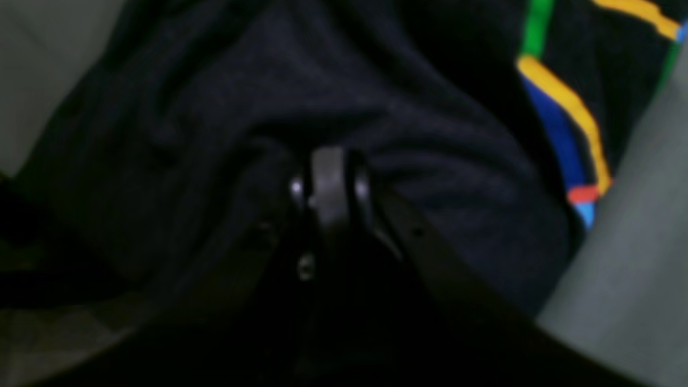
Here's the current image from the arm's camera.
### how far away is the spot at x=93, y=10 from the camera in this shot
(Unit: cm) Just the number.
20.4

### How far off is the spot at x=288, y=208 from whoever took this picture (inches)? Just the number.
3.7

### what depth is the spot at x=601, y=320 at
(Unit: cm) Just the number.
15.1

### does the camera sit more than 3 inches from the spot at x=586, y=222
Yes

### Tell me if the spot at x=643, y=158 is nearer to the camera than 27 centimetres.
Yes

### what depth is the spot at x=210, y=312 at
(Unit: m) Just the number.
0.060

